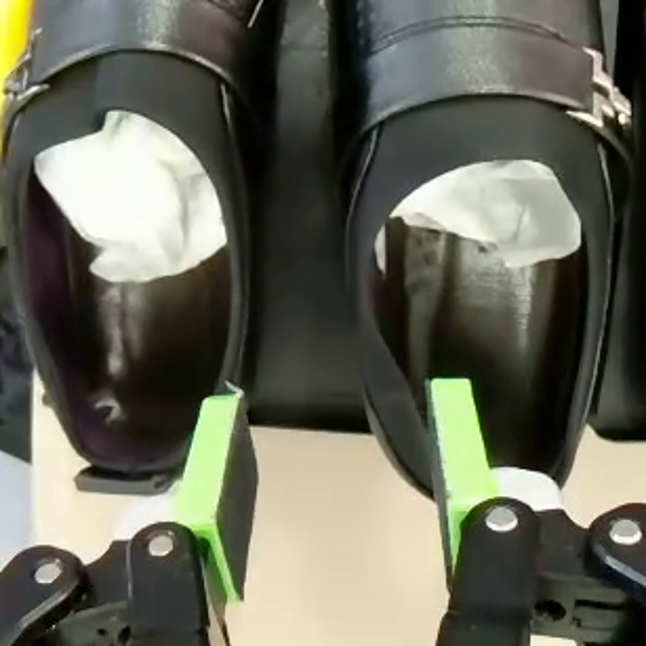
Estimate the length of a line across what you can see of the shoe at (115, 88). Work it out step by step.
Physical size ~ 7.4 cm
Opposite edges: (11, 78), (271, 105)
Size in the image = sqrt((271 - 11)**2 + (105 - 78)**2) = 261 px
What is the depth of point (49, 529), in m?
0.352
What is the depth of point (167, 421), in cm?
22.8
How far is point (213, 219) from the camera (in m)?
0.216
